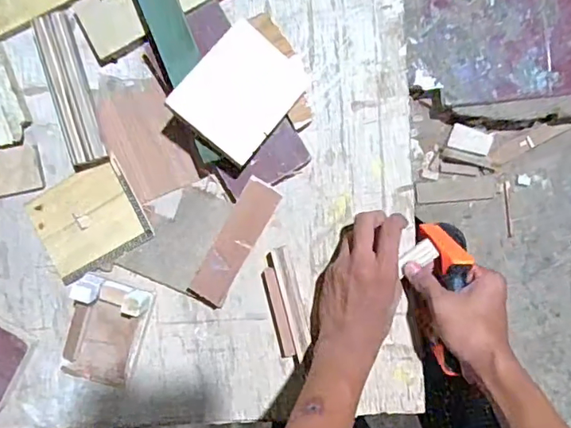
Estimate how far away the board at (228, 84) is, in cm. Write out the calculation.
Endpoints: (276, 46), (201, 137)
Actual span ≈ 11.5 cm
Apparent span = √((276 − 201)² + (137 − 46)²) = 118 px
Focal length ≈ 510 px
Distance from the camera = focal length × actual span / apparent span = 510 × 11.5 / 118 = 49.7 cm
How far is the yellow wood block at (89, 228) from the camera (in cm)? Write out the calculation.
Endpoints: (43, 246), (135, 196)
Actual span ≈ 11.4 cm
Apparent span = √((135 − 43)² + (246 − 196)²) = 105 px
Distance from the camera = focal length × actual span / apparent span = 510 × 11.4 / 105 = 55.4 cm
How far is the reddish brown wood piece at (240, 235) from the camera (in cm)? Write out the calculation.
Endpoints: (268, 184), (202, 302)
Actual span ≈ 13.9 cm
Apparent span = √((268 − 202)² + (302 − 184)²) = 135 px
Distance from the camera = focal length × actual span / apparent span = 510 × 13.9 / 135 = 52.5 cm
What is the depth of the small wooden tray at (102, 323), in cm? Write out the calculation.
Endpoints: (116, 281), (85, 379)
Actual span ≈ 11.0 cm
Apparent span = √((116 − 85)² + (379 − 281)²) = 103 px
Distance from the camera = focal length × actual span / apparent span = 510 × 11.0 / 103 = 54.5 cm
